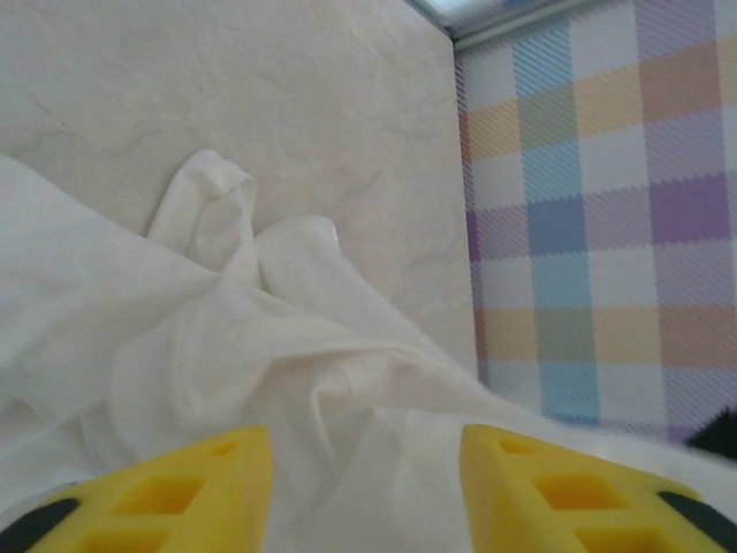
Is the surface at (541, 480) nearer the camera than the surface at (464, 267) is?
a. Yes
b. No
a
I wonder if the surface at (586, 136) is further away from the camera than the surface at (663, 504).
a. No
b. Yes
b
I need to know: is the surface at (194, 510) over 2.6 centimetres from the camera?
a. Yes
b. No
a
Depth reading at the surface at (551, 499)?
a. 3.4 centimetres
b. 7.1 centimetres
b
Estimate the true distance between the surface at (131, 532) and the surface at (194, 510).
0.8 centimetres
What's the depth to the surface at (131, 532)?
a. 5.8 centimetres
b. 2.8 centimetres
a
